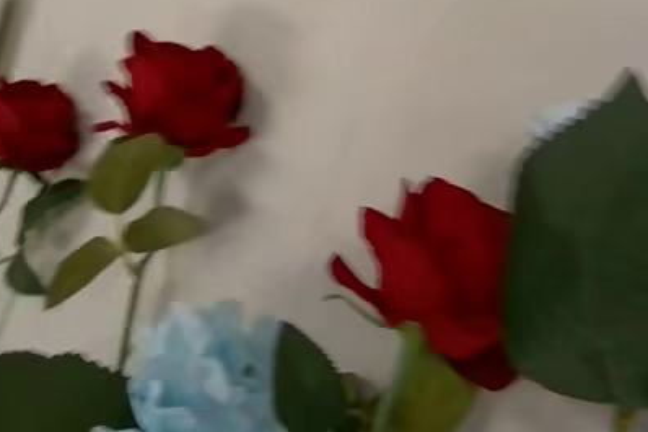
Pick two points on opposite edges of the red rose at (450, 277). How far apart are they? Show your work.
Real size ~ 5.1 cm
Edge pixels: (418, 323), (499, 208)
Size in pixels = sqrt((499 - 418)**2 + (323 - 208)**2) = 141 px
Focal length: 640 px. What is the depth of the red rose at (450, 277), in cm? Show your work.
Distance = focal length * real size / size in pixels = 640 * 5.1 / 141 = 23.1 cm
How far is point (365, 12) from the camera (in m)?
0.357
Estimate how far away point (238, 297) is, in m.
0.378
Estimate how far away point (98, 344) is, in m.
0.451
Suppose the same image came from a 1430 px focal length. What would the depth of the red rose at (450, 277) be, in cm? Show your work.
Distance = focal length * real size / size in pixels = 1430 * 5.1 / 141 = 51.7 cm
